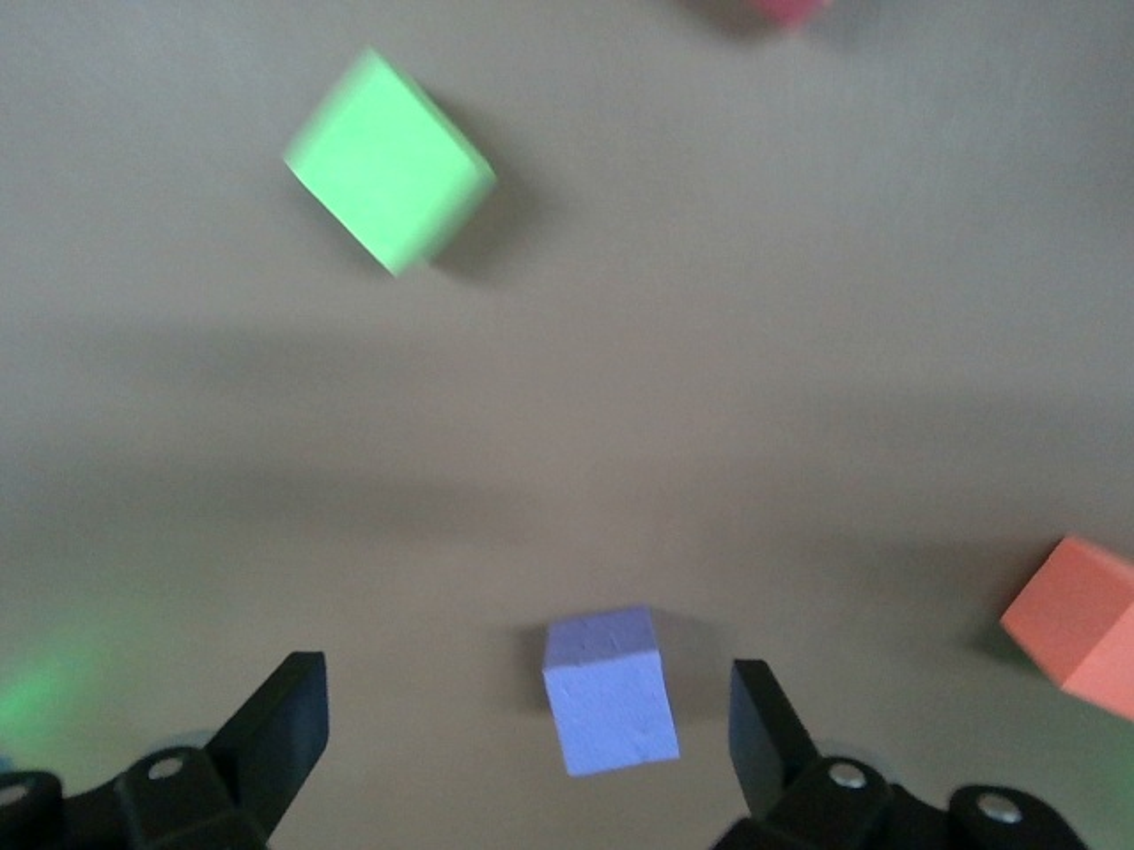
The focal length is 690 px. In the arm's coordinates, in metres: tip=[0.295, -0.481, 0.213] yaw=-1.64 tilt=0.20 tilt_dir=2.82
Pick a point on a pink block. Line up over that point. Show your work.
Pink block: at (1072, 615)
Spot straight below the gripper: (573, 433)
Error right in the picture ≈ 0.256 m
Error up in the picture ≈ -0.086 m
Picture right, in the arm's axes = (cos(yaw), sin(yaw)) = (cos(-1.64), sin(-1.64)) = (-0.069, -0.998)
Picture up, in the arm's axes = (-sin(yaw), cos(yaw)) = (0.998, -0.069)
Move = error right * picture right + error up * picture up = 0.256 * (-0.069, -0.998) + (-0.086) * (0.998, -0.069) = (-0.103, -0.250) m
New position = tip + move = (0.295, -0.481) + (-0.103, -0.250) = (0.192, -0.731) m
Length of the move = sqrt((-0.103)^2 + (-0.250)^2) = 0.270 m
Lined up to begin with (within 0.02 m)? 0.270 >= 0.02, so no
